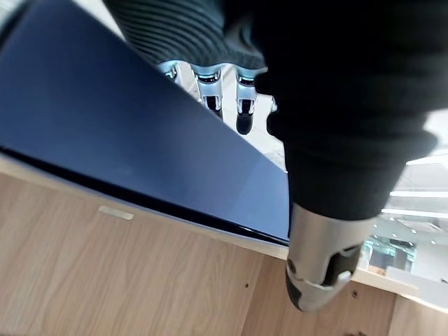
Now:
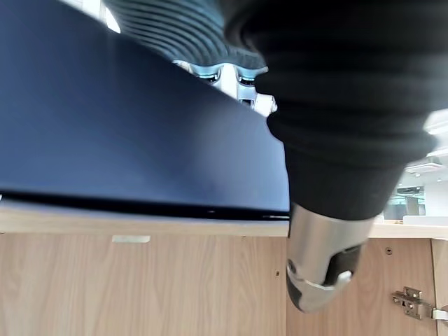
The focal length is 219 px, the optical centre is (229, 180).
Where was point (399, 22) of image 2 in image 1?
on the gripper
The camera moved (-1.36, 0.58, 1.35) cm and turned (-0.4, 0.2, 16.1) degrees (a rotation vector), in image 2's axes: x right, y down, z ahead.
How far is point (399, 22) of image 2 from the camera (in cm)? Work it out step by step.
Same point in image 1: it moves with the camera, so can't triangulate
Depth ≈ 4.4 cm
